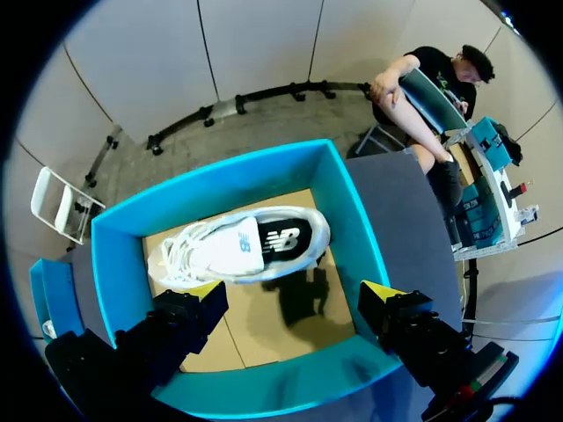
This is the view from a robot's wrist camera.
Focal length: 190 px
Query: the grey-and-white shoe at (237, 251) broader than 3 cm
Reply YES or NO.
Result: YES
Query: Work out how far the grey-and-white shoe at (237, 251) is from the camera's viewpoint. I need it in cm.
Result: About 20.4 cm
